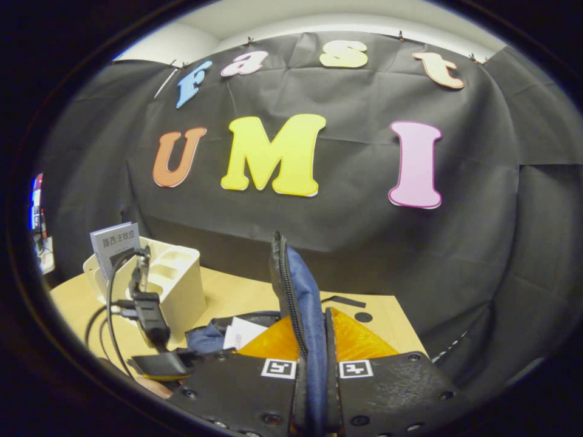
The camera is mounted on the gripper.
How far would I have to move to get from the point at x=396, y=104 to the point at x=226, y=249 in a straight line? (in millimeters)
Around 833 mm.
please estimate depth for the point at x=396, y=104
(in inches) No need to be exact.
That's 20 in.
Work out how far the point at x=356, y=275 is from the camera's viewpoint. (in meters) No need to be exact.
About 0.60 m.
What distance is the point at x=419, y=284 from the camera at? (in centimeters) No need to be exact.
It's about 53 cm away.
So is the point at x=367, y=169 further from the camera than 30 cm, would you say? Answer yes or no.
Yes.
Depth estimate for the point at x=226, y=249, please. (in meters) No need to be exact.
The depth is 0.71 m.
